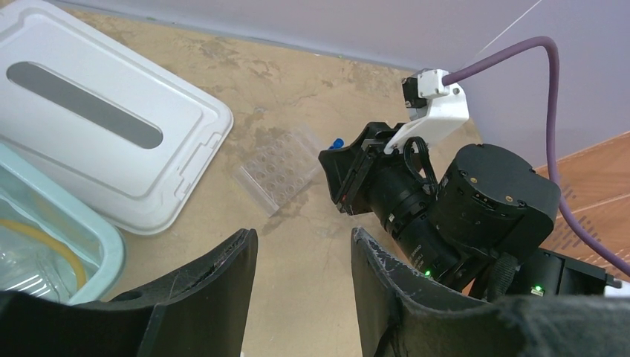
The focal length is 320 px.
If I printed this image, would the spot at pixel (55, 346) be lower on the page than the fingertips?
Yes.

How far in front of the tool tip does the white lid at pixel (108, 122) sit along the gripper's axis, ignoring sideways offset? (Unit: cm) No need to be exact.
About 22 centimeters along the axis.

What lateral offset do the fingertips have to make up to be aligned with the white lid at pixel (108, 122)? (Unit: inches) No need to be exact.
9 inches to the left, more or less.

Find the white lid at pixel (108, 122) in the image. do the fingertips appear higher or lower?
The fingertips are lower in the image.

